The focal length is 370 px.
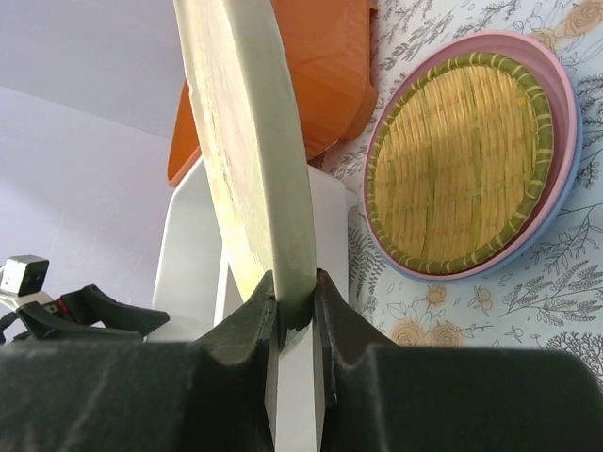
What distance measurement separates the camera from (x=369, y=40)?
496 millimetres

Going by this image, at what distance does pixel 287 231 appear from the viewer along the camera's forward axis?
104 mm

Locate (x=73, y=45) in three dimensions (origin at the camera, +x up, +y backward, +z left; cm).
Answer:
(35.4, -70.1, 43.7)

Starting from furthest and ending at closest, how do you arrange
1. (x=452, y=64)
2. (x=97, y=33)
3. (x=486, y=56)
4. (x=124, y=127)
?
1. (x=124, y=127)
2. (x=97, y=33)
3. (x=452, y=64)
4. (x=486, y=56)

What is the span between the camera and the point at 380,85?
0.453 m

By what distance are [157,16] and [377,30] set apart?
0.380 meters

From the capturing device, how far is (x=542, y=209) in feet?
0.753

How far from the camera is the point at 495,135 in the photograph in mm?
272

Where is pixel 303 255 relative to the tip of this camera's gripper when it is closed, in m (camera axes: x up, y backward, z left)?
(0.012, 0.042, -0.002)

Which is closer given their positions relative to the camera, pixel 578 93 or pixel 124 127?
pixel 578 93

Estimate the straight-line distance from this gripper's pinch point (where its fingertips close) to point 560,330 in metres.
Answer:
0.194

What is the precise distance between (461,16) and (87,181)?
88.6cm

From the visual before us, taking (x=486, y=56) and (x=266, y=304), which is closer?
(x=266, y=304)

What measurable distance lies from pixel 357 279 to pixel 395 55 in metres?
0.271

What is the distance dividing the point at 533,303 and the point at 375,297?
0.158 metres

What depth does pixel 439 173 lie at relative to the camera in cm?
31.9

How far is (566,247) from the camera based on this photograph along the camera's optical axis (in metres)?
0.242

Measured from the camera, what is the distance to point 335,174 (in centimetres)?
49.7

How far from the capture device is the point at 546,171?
22.7 cm

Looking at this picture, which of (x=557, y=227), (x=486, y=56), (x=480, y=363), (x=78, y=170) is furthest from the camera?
(x=78, y=170)

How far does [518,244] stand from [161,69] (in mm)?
746

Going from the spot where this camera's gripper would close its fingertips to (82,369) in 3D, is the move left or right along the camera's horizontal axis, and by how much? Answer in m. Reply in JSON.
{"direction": "left", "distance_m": 0.018}

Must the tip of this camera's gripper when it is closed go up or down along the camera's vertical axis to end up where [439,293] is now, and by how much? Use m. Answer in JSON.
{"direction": "down", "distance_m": 0.036}

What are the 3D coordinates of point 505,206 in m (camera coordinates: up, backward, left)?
(0.016, -0.253, -0.140)

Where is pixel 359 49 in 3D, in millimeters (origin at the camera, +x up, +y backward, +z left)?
(218, -443, -69)

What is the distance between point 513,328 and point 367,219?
15.9 cm

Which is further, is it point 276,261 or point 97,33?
point 97,33
